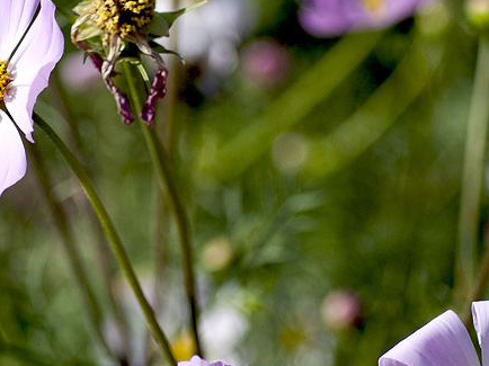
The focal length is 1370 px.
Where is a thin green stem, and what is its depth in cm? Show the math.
Pixel: (171, 203)
Edges: (127, 64), (201, 354)
Span in the image = sqrt((201 - 127)^2 + (354 - 64)^2) = 299 px
Physical span ≈ 6.8 cm
Depth = focal length * physical span / span in the image = 1370 * 6.8 / 299 = 31.2 cm
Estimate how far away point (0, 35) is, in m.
0.33
